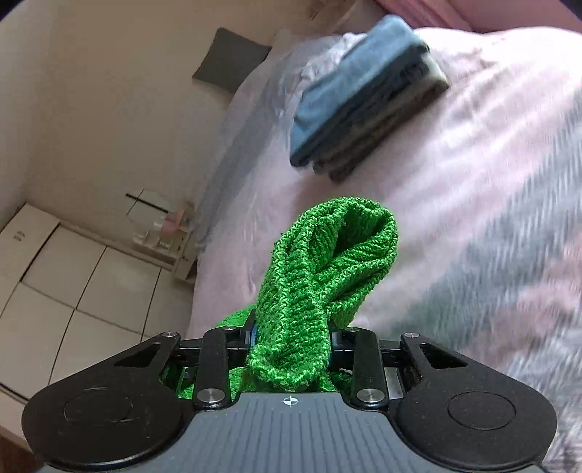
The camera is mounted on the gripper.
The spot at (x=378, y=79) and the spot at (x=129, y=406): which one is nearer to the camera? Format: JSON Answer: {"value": "spot at (x=129, y=406)"}
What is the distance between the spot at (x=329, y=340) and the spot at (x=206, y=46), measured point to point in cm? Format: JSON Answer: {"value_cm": 194.6}
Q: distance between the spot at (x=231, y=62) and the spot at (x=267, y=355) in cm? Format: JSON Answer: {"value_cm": 193.8}
